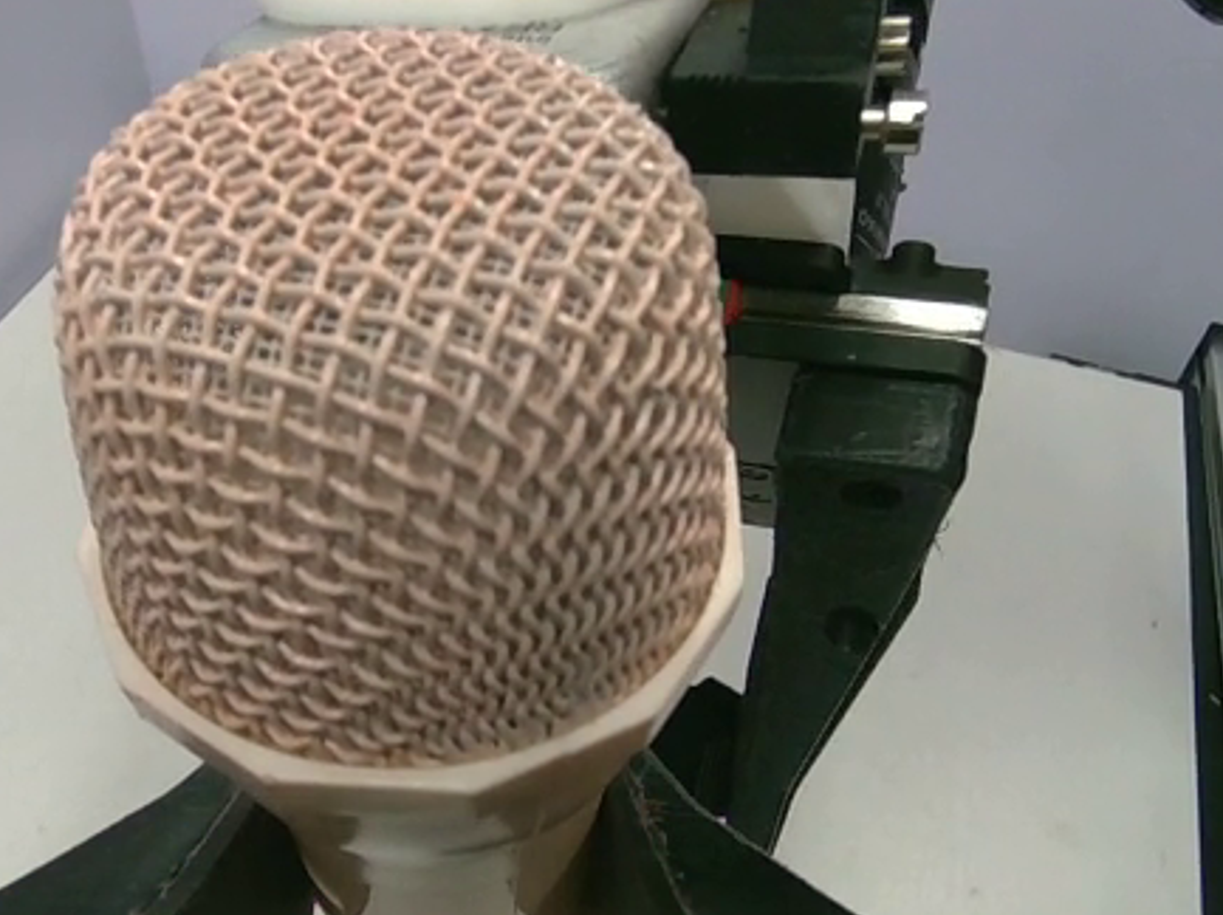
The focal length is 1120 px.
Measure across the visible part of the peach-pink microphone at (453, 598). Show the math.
Real size: about 4.6 cm
Edges: (106, 630), (739, 573)
Apparent size = sqrt((739 - 106)^2 + (630 - 573)^2) = 636 px
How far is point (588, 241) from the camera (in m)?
0.064
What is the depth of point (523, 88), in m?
0.070
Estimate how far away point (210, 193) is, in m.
0.064
